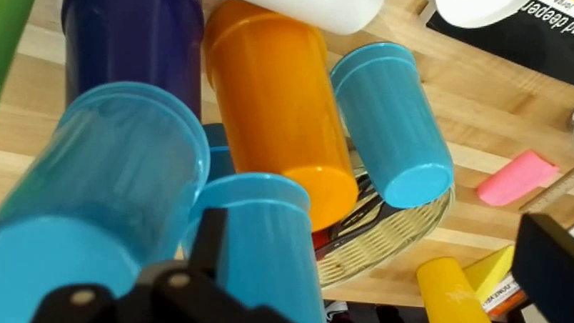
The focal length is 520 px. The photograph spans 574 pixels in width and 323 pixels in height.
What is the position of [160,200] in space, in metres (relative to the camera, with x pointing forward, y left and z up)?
(0.181, 0.044, -0.014)

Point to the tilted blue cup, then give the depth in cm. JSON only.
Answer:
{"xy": [93, 181], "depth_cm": 16.2}

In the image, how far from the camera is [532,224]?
0.15 meters

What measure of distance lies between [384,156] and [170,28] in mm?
168

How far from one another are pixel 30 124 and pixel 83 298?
0.35 meters

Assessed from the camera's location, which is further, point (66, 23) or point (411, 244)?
point (411, 244)

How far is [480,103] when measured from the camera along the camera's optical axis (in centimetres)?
49.4

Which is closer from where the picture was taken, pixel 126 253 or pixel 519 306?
pixel 126 253

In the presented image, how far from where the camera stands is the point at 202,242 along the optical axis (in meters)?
0.13

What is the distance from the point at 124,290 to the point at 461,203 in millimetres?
531

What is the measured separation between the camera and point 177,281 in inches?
4.37

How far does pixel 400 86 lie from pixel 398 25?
0.05m

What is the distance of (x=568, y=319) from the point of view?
0.436ft

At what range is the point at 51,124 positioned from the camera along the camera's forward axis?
1.347 feet

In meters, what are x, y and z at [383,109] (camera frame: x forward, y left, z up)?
(0.385, -0.071, 0.038)

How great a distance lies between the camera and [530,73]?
1.557ft

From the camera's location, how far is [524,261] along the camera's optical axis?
6.16 inches

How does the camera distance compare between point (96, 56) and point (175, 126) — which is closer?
point (175, 126)
